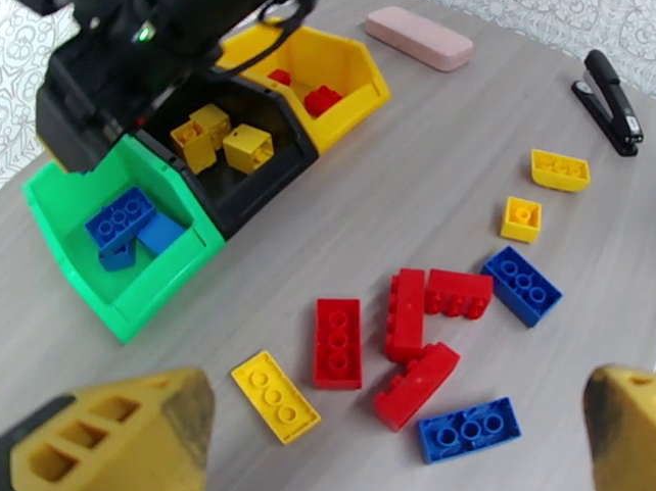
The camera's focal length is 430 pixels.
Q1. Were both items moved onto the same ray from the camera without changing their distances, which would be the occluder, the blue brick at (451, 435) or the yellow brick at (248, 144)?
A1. The blue brick.

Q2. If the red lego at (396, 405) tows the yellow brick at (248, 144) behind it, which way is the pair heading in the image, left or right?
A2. Right.

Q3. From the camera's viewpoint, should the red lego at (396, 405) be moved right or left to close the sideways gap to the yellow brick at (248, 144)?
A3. Left.

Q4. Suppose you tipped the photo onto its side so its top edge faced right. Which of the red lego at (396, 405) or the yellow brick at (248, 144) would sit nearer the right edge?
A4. The yellow brick.

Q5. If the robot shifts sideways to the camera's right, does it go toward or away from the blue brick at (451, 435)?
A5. Toward.

